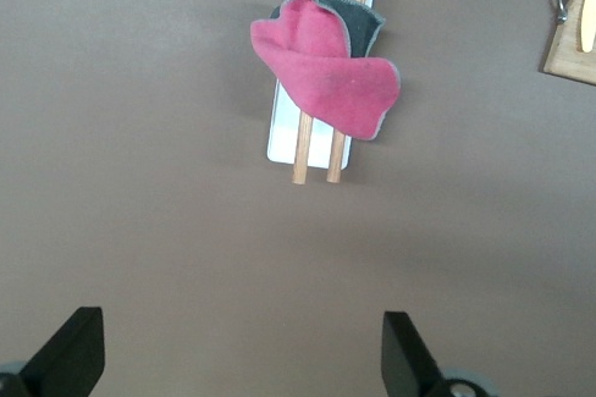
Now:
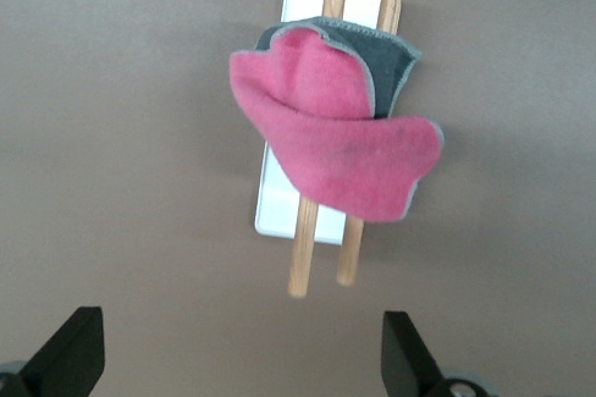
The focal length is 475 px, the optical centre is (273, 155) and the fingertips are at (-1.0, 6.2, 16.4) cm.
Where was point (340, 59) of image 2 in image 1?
[326, 17]
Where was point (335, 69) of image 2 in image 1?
[323, 23]
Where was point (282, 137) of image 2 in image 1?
[288, 70]
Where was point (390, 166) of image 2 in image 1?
[362, 95]
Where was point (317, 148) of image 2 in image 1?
[311, 76]
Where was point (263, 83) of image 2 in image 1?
[274, 40]
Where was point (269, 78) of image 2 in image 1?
[279, 37]
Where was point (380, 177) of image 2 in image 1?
[355, 103]
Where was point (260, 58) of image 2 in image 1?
[273, 23]
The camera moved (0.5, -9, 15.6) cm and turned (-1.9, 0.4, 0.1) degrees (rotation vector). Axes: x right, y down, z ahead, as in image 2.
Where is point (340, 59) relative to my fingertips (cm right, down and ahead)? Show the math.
Same point in image 1: (326, 17)
Lens distortion: small
Corrected for the turn = (326, 17) rotated by (1.9, -0.4, -0.1) degrees = (323, 0)
Shift in y = 0 - 59 = -59 px
Pixels from centre = 0 - 155 = -155 px
Depth = (focal length * move down - pixels from centre * move ahead) / shift = (475 * (-9) - (-155) * 15.6) / (-59) = (-4275 - (-2418)) / (-59) = -1857 / (-59) = 31.5 cm
Right of the camera = (x - centre x) * depth / focal length = (340 - 273) * 31.5 / 475 = 4.4 cm
Down from the camera = (y - centre y) * depth / focal length = (59 - 155) * 31.5 / 475 = -6.4 cm
Offset = (right, down, depth) - fingertips = (4.4, -6.4, 31.5) - (-1.0, 6.2, 16.4) = (5.4, -12.6, 15.1) cm
Would the fingertips close on that exact spot? no
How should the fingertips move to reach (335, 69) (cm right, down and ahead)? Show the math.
Same point in image 1: (323, 23)
Lens distortion: small
Corrected for the turn = (323, 23) rotated by (1.9, -0.4, -0.1) degrees = (320, 6)
Shift in y = 6 - 69 = -63 px
Pixels from centre = 6 - 155 = -149 px
Depth = (focal length * move down - pixels from centre * move ahead) / shift = (475 * (-9) - (-149) * 15.6) / (-63) = (-4275 - (-2324.4)) / (-63) = -1950.6 / (-63) = 31.0 cm
Right of the camera = (x - centre x) * depth / focal length = (335 - 273) * 31.0 / 475 = 4.0 cm
Down from the camera = (y - centre y) * depth / focal length = (69 - 155) * 31.0 / 475 = -5.6 cm
Offset = (right, down, depth) - fingertips = (4.0, -5.6, 31.0) - (-1.0, 6.2, 16.4) = (5.0, -11.8, 14.6) cm
Would the fingertips close on that exact spot? no
